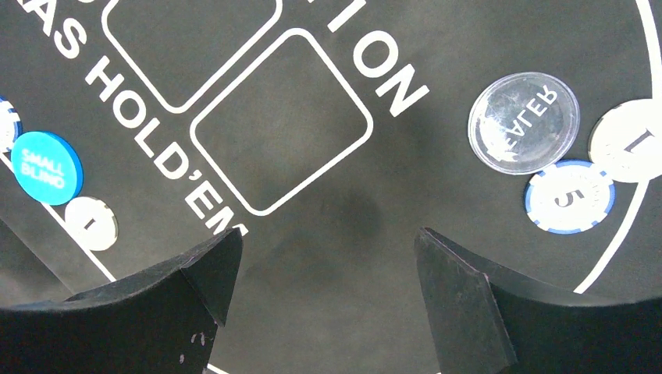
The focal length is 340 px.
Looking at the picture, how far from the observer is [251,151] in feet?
0.65

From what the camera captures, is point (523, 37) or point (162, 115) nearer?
point (523, 37)

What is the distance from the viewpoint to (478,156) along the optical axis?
17.5 centimetres

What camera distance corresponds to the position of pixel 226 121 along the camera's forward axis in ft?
0.65

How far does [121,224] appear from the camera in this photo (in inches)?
9.08

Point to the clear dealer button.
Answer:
[523,122]

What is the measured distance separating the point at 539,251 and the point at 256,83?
18.1cm

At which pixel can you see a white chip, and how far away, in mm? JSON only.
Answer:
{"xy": [632, 140], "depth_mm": 161}

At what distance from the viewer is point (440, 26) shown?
0.16 m

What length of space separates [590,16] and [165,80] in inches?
8.64

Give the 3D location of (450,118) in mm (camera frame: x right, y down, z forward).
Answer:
(61, -37, 174)

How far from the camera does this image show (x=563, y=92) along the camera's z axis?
161 millimetres

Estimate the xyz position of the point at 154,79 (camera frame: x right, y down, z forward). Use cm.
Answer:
(-10.4, -6.5, 19.7)

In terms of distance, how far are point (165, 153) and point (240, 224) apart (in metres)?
0.06

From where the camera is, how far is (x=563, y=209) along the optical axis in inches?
6.83

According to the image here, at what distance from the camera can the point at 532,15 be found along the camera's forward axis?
156 mm

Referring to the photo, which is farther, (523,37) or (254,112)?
(254,112)

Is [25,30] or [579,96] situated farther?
[25,30]

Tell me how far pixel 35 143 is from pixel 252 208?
15.2cm
